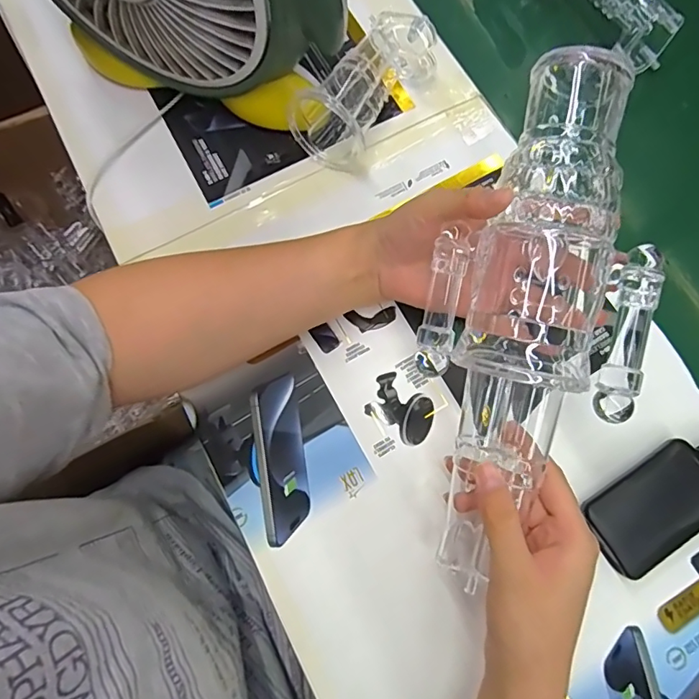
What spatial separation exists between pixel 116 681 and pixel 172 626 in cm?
4.5

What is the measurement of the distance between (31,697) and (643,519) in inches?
13.24

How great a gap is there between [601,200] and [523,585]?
20.2cm

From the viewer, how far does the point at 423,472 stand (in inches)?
13.83

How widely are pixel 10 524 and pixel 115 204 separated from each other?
11.20 inches

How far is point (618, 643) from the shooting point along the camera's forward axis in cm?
31.5

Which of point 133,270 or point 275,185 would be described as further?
point 275,185

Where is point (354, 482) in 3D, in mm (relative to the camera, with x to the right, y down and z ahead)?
(7, 93, 358)

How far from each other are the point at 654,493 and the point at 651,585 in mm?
61

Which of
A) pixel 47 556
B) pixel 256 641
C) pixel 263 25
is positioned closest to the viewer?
pixel 47 556

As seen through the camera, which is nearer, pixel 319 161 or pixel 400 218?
pixel 400 218

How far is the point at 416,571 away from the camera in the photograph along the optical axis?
0.343m

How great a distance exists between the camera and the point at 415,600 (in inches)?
13.42

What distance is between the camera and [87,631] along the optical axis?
0.243 metres

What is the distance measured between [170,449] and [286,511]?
0.236 metres

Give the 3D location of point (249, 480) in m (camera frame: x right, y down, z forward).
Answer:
(-0.066, 0.091, 0.367)

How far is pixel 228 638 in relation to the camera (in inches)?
13.66

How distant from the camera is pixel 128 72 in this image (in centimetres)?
44.6

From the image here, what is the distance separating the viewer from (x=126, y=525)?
0.353 m

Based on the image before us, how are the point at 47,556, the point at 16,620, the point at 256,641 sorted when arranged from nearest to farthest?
the point at 16,620, the point at 47,556, the point at 256,641

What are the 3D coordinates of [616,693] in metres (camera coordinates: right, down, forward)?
(0.174, 0.221, 0.309)

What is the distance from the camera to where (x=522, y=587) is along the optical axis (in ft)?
0.808
